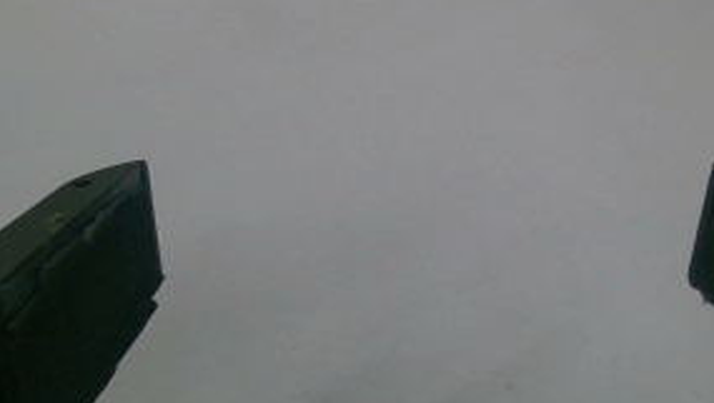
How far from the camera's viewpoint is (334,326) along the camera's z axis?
147 mm

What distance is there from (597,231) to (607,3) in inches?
6.50

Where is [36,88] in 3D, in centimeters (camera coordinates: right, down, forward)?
(-13.3, -4.7, 22.5)

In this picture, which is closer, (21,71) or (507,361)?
(507,361)

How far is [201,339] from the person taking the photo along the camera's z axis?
144 millimetres

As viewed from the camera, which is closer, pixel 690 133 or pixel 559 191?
pixel 559 191

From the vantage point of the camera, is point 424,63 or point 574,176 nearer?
point 574,176

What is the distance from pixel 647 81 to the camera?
0.745ft

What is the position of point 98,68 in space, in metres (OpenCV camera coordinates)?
(-0.112, -0.058, 0.235)

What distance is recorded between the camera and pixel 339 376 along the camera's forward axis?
137mm

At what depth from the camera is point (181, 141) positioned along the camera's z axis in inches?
7.90

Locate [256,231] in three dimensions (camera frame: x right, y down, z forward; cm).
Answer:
(-3.1, 0.9, 17.0)

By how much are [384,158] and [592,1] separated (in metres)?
0.169

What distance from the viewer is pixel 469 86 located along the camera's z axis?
0.739 ft

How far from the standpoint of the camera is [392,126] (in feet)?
0.678

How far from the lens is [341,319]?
14.8 centimetres

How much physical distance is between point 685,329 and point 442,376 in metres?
0.068

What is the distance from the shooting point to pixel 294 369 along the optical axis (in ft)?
0.454

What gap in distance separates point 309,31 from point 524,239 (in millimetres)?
150

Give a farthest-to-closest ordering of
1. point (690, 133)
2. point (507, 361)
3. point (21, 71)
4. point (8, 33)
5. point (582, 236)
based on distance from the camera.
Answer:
point (8, 33) > point (21, 71) > point (690, 133) > point (582, 236) > point (507, 361)

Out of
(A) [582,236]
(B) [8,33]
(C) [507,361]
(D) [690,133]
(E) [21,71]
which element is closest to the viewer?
(C) [507,361]

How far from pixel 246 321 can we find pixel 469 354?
0.194ft

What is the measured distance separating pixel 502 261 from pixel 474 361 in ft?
0.113
